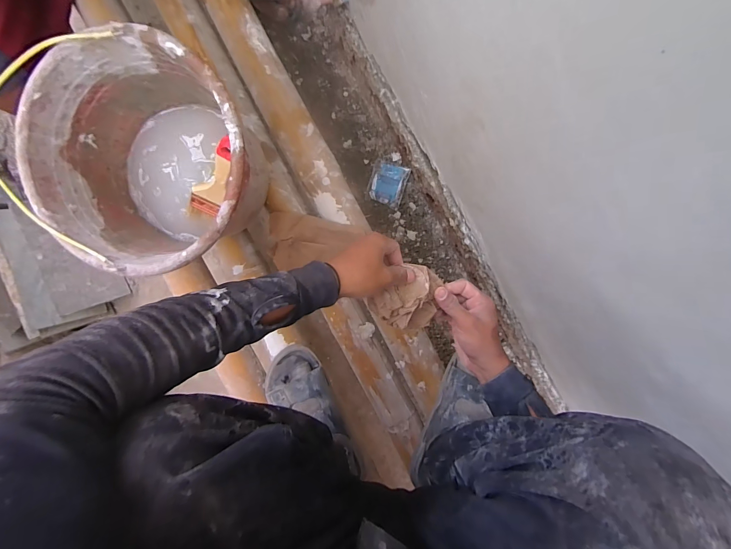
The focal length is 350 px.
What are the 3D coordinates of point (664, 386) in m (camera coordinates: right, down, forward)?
(0.268, 0.100, 0.310)

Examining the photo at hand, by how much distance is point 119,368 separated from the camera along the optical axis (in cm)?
22.1

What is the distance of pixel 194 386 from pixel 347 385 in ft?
1.315

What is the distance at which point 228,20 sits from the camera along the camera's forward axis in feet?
1.853

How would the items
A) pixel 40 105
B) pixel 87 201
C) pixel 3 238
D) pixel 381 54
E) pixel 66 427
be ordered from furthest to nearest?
pixel 3 238 → pixel 381 54 → pixel 87 201 → pixel 40 105 → pixel 66 427

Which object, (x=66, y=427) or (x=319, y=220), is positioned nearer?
(x=66, y=427)

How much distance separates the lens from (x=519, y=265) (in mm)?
502

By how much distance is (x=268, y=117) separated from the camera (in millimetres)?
593

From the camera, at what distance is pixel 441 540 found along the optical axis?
0.298 meters

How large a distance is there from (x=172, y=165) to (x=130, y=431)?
1.436ft

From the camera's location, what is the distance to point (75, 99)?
44.3 centimetres

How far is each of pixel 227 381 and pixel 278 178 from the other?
0.359m

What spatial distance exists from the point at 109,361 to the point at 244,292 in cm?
10.5

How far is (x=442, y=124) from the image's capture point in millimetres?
501

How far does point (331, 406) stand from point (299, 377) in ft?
0.235

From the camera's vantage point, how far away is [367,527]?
0.307m

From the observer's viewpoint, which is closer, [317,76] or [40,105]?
[40,105]

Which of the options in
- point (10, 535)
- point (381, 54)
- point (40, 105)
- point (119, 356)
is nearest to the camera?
point (10, 535)

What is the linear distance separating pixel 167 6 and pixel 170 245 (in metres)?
0.406

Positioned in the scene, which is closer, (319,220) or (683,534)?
(683,534)

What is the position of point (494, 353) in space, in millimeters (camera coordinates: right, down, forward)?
(160, 97, 428)

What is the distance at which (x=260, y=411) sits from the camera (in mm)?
327

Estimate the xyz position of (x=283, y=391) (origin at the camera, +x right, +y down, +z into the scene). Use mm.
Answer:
(-135, 193, 572)
